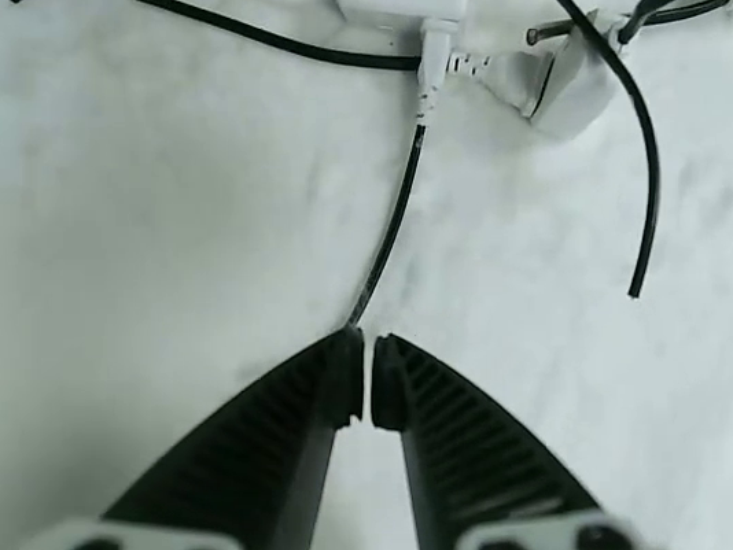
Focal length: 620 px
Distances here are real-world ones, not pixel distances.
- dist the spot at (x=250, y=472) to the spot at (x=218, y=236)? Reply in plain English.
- Straight line: 6 inches.
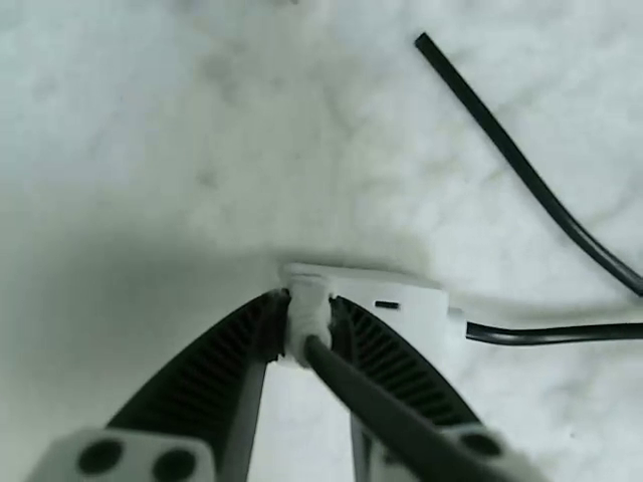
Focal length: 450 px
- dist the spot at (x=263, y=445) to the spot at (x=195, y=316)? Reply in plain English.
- Straight line: 2 inches.
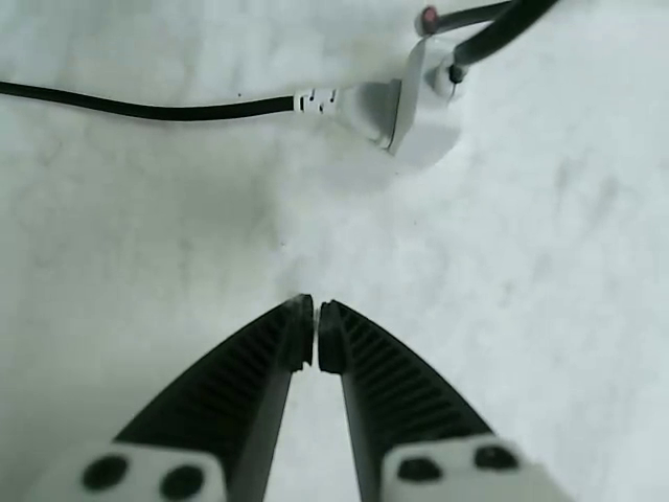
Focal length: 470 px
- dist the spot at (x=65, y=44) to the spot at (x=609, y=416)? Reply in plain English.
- Straight line: 10 inches.
